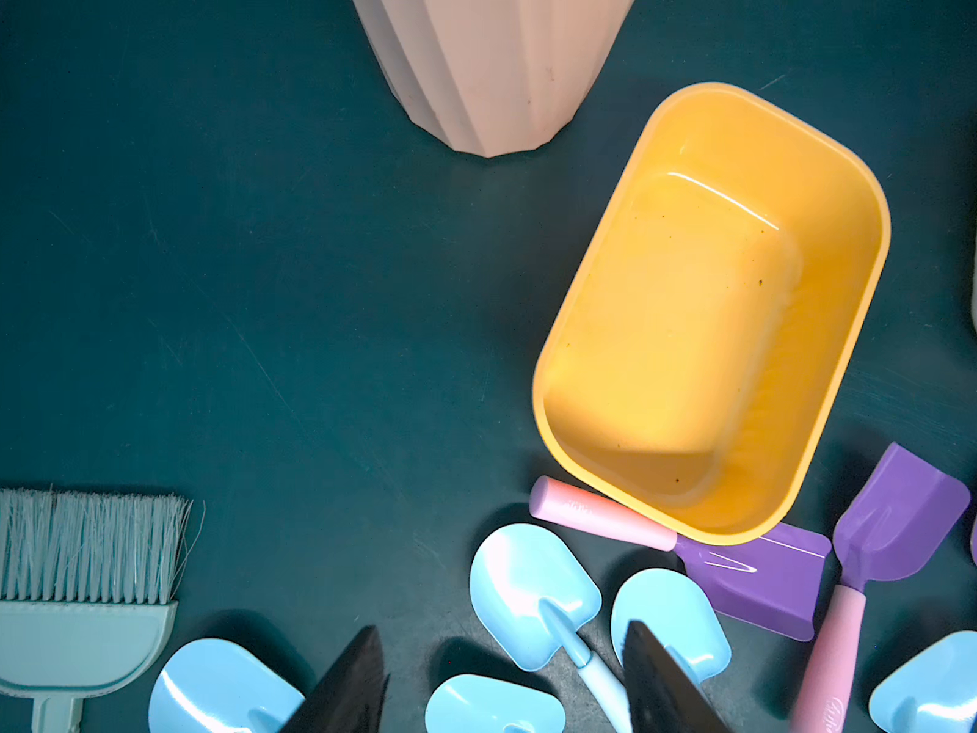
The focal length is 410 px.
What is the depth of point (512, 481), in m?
0.28
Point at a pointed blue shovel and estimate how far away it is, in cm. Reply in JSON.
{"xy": [532, 589], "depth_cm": 26.6}
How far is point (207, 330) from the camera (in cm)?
27.4
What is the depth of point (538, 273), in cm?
29.3
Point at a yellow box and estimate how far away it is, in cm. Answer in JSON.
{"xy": [690, 368], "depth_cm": 29.5}
